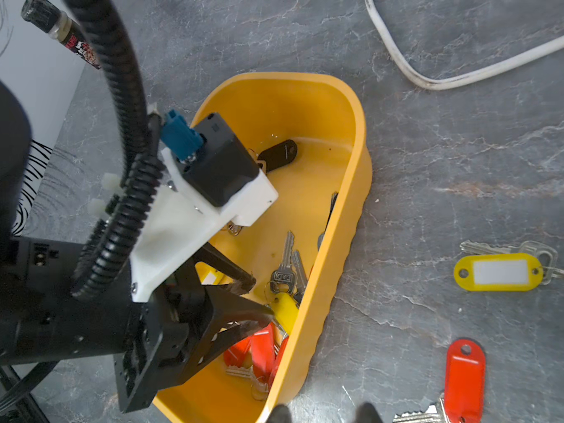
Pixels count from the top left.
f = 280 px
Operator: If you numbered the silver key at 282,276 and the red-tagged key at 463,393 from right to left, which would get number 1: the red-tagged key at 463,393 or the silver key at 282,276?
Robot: the red-tagged key
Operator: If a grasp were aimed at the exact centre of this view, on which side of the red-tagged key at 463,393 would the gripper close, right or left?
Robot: left
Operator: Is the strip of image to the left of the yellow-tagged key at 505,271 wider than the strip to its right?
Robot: yes
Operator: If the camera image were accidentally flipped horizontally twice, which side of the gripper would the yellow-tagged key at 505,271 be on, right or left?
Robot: right
